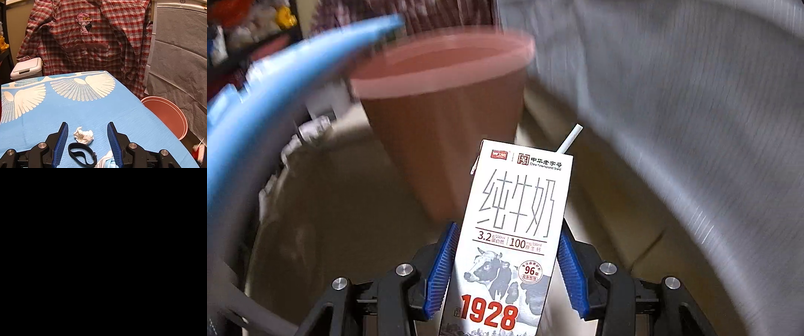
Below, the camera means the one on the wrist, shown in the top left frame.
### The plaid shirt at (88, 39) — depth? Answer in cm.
The plaid shirt at (88, 39) sits about 67.0 cm away.

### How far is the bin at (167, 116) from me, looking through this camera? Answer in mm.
484 mm, roughly.

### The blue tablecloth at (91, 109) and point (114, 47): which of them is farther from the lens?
I think point (114, 47).

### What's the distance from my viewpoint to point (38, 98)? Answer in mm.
Around 323 mm.

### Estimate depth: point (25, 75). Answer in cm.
That's 47.5 cm.

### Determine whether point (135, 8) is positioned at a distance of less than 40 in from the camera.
Yes

